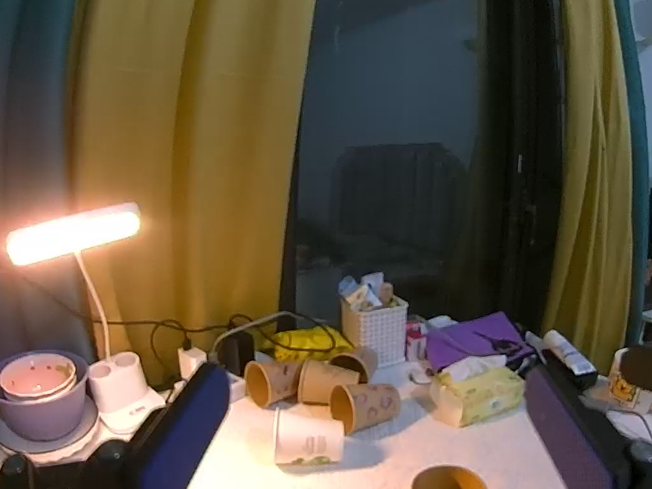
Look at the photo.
Guess the length of the brown paper cup at (361, 407). (in m) Return JSON.
=> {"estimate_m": 0.098}
Which sits in front relative to the camera, the white paper cup at (304, 442) or the white basket at (378, 329)? Return JSON.
=> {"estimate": "white paper cup"}
Find the depth of the brown paper cup at (361, 407). (in m) Return JSON.
=> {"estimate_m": 0.484}
